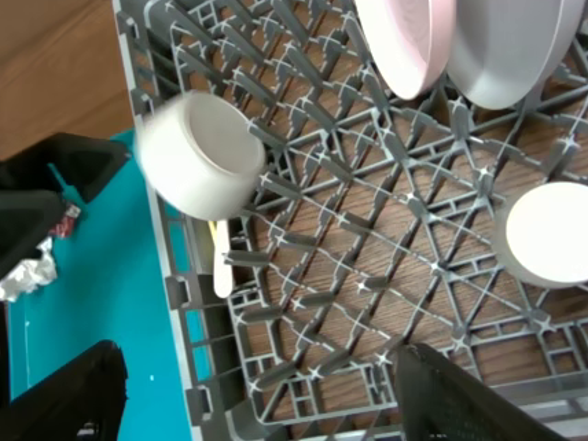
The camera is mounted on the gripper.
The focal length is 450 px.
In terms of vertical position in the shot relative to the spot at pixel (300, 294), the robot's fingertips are further down.
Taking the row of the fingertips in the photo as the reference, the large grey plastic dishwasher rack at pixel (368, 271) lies above it.
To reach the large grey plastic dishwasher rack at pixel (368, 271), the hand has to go right.
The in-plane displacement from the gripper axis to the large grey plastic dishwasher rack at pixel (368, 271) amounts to 3.9 inches to the right and 6.2 inches down.
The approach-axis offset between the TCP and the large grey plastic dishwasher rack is 10.9 inches.
